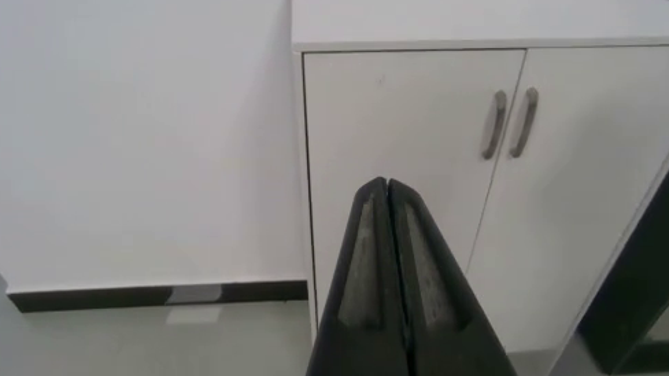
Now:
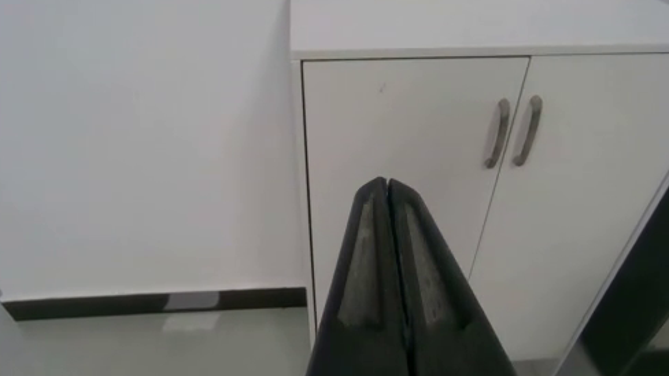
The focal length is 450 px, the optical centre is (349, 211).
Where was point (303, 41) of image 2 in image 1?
[304, 34]
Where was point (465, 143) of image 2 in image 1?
[463, 135]
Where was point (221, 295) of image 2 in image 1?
[223, 288]
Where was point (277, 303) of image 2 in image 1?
[279, 296]
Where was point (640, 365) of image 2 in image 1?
[638, 358]
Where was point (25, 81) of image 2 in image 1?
[31, 75]
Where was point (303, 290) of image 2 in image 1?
[304, 283]
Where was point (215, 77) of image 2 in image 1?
[218, 71]
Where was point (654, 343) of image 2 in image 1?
[651, 336]
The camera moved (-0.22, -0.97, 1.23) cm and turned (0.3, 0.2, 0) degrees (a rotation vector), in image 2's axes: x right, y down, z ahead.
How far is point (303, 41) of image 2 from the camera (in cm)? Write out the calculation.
Same point in image 1: (304, 34)
Lens distortion: small
Corrected for the turn = (304, 34) rotated by (-0.3, -0.2, 0) degrees = (303, 37)
Disparity in y = 37 − 41 = -4 px, too small to triangulate
Depth ≈ 50.5 cm
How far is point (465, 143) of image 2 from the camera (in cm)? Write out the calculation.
Same point in image 1: (463, 135)
Lens distortion: small
Corrected for the turn = (463, 135) rotated by (-0.3, -0.2, 0) degrees = (461, 137)
Disparity in y = 137 − 143 = -6 px, too small to triangulate
Depth ≈ 58.3 cm
